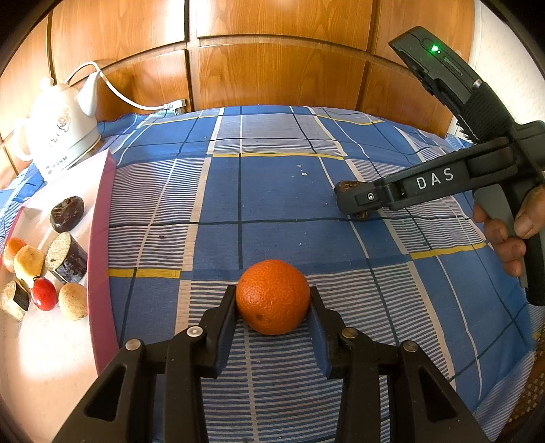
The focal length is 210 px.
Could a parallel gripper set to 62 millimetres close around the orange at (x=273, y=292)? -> Yes
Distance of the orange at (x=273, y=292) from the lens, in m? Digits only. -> 0.095
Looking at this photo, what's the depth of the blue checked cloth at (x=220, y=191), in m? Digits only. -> 0.189
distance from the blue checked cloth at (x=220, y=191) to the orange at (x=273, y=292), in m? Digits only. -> 0.126
